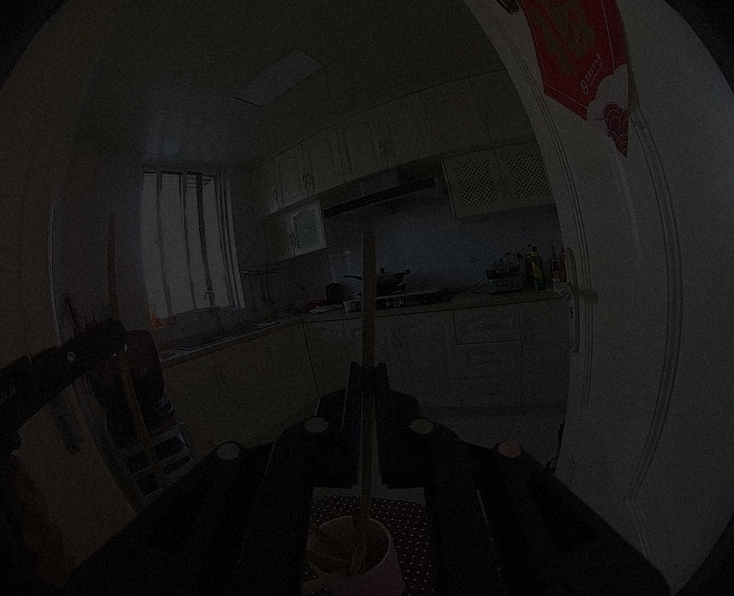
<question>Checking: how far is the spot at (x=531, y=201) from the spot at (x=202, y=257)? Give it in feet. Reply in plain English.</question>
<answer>About 8.3 feet.</answer>
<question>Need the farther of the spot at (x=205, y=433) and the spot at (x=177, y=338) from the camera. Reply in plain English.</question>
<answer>Farther: the spot at (x=177, y=338)</answer>
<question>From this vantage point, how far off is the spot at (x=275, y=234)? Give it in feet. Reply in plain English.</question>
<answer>Estimated at 8.4 feet.</answer>
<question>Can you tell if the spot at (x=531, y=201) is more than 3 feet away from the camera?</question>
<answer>yes</answer>
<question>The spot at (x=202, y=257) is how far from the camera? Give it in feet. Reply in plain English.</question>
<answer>It's 6.9 feet away.</answer>
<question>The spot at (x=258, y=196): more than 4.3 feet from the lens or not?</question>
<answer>yes</answer>
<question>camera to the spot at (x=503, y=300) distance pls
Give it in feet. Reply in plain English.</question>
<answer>That's 4.7 feet.</answer>
